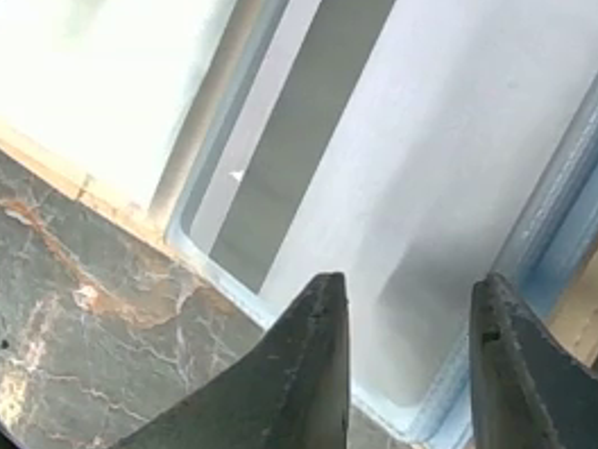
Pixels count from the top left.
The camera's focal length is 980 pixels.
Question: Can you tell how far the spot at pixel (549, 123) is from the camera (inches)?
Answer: approximately 5.7 in

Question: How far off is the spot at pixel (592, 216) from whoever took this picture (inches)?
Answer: approximately 5.8 in

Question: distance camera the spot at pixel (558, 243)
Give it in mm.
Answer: approximately 150 mm

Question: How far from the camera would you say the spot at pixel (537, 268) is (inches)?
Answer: approximately 6.0 in

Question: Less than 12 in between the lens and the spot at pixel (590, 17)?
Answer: yes

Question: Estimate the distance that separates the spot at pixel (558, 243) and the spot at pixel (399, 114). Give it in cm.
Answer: approximately 3.3 cm

